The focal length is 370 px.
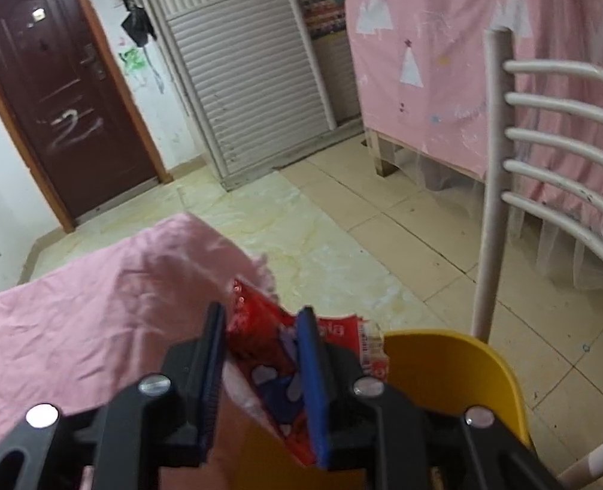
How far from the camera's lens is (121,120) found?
2.191 m

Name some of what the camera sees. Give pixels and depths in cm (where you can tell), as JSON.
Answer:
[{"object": "dark red door", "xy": [63, 93], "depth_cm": 192.8}, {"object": "crinkly red snack wrapper", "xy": [282, 381], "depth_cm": 11.2}, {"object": "yellow bin", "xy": [463, 361], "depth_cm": 28.2}, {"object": "white slatted chair", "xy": [582, 188]}]

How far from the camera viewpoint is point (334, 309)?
120.4 centimetres

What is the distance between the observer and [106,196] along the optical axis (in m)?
2.400

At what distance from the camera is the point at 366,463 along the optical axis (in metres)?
0.068

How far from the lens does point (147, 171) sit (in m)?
2.443

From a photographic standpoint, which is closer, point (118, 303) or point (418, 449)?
point (418, 449)

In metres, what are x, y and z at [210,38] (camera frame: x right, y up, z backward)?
(-0.443, 1.057, -1.636)

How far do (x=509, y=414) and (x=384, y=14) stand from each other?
4.560 ft

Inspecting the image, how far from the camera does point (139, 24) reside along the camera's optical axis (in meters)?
1.456

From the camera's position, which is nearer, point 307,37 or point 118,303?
point 118,303

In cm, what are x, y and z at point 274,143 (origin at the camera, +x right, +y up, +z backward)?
(-15.0, 58.6, -207.7)

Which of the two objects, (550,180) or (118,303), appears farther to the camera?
(550,180)

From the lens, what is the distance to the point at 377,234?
1.446 metres

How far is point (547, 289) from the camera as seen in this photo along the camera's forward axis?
99.1cm

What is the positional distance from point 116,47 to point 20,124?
0.861 m

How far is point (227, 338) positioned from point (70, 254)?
2.434 m

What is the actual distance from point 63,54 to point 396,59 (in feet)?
6.772
